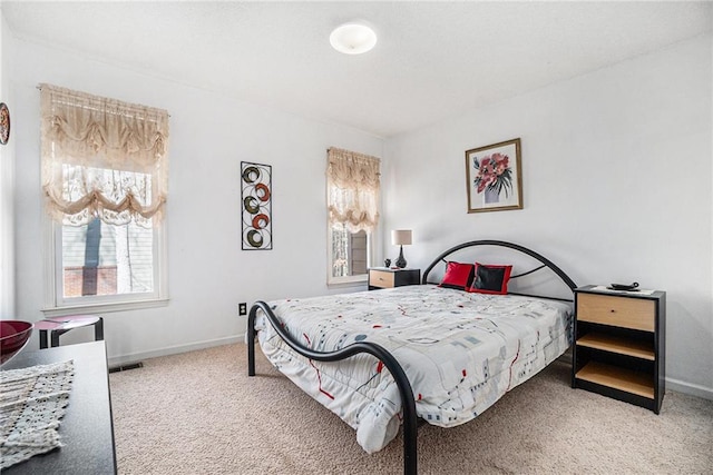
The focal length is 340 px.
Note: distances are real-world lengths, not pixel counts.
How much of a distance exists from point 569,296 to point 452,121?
234 cm

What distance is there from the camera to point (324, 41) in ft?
8.55

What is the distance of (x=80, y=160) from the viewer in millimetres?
2809

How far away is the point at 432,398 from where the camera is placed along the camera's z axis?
4.83 ft

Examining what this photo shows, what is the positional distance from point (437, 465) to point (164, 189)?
3096 mm

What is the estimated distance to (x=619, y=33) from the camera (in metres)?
2.50

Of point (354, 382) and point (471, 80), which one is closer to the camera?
point (354, 382)

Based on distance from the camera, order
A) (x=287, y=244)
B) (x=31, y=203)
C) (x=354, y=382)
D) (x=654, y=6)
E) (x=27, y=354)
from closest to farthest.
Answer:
(x=27, y=354)
(x=354, y=382)
(x=654, y=6)
(x=31, y=203)
(x=287, y=244)

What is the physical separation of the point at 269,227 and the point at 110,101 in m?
1.81

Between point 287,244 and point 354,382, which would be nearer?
point 354,382

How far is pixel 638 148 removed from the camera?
9.11 ft

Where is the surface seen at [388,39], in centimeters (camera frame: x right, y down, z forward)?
(24, -149, 257)

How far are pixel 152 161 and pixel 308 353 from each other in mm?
2370

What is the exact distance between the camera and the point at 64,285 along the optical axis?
2.81m

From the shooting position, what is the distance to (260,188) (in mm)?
3826

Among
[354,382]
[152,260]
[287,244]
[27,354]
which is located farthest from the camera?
[287,244]

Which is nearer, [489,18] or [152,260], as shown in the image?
[489,18]

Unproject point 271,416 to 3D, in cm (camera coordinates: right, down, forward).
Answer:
(-54, 113, 216)

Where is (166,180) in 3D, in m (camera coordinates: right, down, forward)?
(-1.79, -0.54, 3.22)

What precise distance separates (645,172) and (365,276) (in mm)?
3248

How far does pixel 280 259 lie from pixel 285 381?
62.8 inches

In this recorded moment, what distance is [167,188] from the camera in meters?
3.24

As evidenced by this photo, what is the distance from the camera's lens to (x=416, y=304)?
9.11 ft
